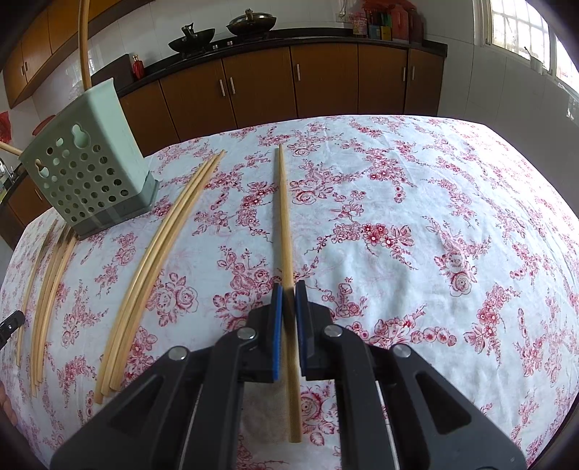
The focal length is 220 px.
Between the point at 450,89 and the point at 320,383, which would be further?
the point at 450,89

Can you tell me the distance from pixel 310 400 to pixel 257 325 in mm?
50

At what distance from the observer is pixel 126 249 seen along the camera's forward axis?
0.535ft

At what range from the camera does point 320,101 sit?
45.35 inches

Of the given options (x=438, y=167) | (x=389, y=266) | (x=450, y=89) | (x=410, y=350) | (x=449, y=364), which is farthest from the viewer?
(x=450, y=89)

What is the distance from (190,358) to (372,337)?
9.0 cm

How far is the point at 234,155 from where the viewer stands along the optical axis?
0.240m

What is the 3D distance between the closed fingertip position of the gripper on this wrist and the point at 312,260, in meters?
0.028

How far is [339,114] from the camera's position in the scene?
123.5 cm

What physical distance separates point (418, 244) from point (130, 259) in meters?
0.229

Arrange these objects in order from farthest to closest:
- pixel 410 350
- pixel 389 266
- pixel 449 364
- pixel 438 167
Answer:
pixel 438 167 > pixel 389 266 > pixel 449 364 > pixel 410 350

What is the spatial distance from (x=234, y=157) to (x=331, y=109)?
1234 mm

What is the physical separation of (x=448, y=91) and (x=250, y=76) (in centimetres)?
137.6

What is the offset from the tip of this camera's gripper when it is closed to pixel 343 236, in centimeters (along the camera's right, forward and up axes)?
(3.7, 2.1, 3.6)

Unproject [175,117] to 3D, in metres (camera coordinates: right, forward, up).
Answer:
(-0.658, 1.038, 0.688)

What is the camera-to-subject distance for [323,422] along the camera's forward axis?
0.257ft

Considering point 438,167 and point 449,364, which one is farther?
point 438,167

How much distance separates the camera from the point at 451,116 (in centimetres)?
112.1

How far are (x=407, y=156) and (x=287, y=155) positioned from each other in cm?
13.6

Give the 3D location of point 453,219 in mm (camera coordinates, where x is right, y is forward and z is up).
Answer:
(139, 149, 14)

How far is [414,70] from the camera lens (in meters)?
0.986

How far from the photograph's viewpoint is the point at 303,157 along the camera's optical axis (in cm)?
22.4

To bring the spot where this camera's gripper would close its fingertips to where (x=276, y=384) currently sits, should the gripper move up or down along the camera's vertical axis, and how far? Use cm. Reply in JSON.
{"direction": "down", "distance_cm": 3.8}

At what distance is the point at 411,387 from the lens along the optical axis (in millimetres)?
47

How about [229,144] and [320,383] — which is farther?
[229,144]

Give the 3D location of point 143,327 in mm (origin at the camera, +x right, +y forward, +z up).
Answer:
(-97, 117, -62)

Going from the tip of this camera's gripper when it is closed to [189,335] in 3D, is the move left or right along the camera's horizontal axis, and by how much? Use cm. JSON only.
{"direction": "left", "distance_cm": 6.0}
